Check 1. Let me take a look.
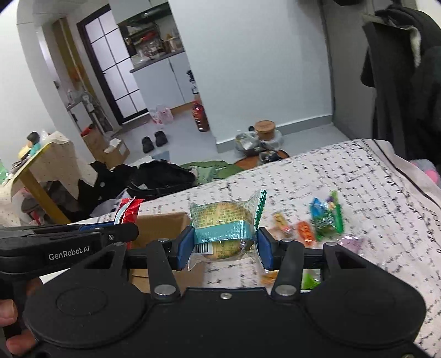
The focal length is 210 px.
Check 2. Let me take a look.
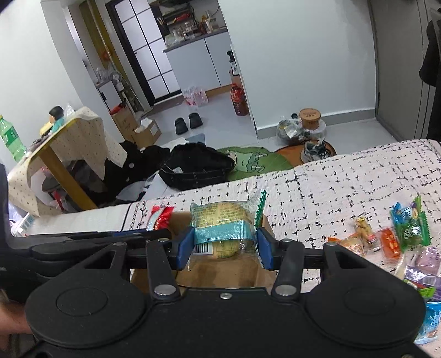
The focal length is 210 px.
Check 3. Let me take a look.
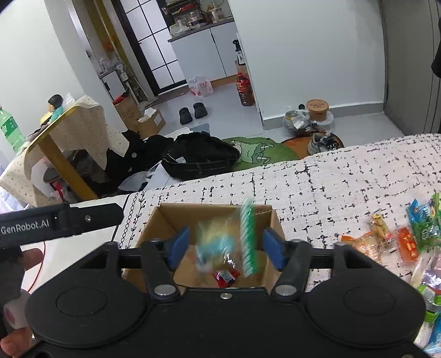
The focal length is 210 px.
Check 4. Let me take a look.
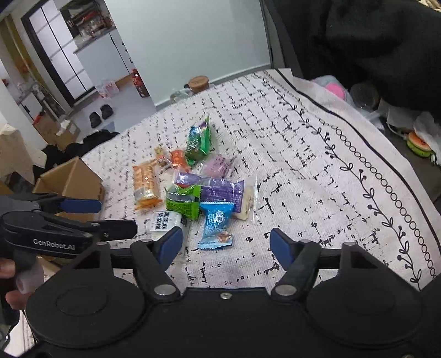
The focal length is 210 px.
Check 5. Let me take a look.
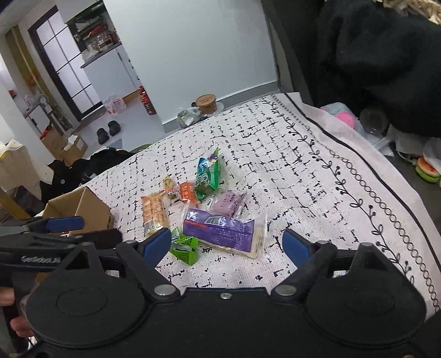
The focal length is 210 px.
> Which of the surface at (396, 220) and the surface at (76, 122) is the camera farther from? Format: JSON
{"estimate": "surface at (76, 122)"}
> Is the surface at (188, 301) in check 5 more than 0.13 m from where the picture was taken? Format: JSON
{"estimate": false}
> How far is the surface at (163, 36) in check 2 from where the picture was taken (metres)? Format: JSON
{"estimate_m": 2.2}
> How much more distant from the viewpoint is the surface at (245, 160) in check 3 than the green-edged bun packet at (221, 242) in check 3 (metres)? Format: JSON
{"estimate_m": 1.0}
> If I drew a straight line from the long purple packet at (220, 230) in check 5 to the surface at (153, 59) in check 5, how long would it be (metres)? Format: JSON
{"estimate_m": 1.3}
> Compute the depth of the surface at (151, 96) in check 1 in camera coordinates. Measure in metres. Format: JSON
{"estimate_m": 2.3}
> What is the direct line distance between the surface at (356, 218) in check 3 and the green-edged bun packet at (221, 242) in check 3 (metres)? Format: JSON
{"estimate_m": 0.2}
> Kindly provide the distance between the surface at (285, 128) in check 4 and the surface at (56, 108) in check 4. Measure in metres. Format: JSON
{"estimate_m": 3.4}
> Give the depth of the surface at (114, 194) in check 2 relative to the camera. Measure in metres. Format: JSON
{"estimate_m": 1.3}
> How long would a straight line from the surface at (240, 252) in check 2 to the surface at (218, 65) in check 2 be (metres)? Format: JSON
{"estimate_m": 2.4}
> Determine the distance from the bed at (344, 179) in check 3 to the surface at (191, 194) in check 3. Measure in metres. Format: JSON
{"estimate_m": 0.3}
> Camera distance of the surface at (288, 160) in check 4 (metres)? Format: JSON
{"estimate_m": 0.3}
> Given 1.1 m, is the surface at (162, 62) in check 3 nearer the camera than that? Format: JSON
{"estimate": false}
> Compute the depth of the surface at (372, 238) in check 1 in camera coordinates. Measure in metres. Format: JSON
{"estimate_m": 0.3}
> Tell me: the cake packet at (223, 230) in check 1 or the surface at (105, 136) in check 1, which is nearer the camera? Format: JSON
{"estimate": "cake packet at (223, 230) in check 1"}
